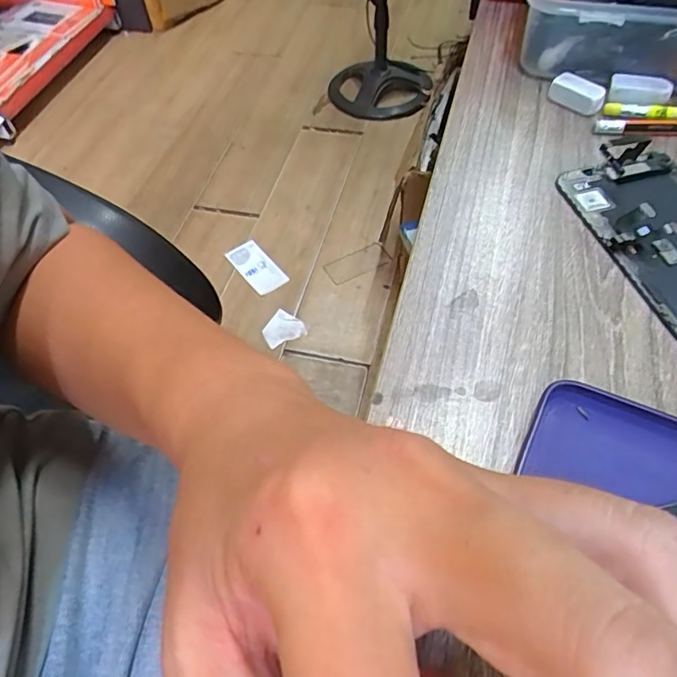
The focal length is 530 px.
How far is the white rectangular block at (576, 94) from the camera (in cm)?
31.5
